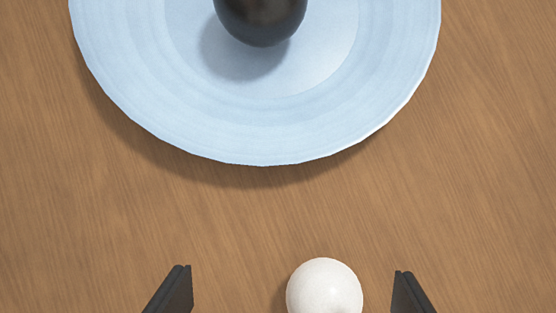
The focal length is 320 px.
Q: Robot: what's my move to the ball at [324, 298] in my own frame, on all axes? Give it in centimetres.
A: 1.5 cm to the right, then 2.6 cm down, then 2.8 cm forward
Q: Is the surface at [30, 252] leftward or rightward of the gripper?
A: Left
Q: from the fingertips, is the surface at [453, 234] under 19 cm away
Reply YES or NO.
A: YES
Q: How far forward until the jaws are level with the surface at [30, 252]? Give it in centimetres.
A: 6.1 cm
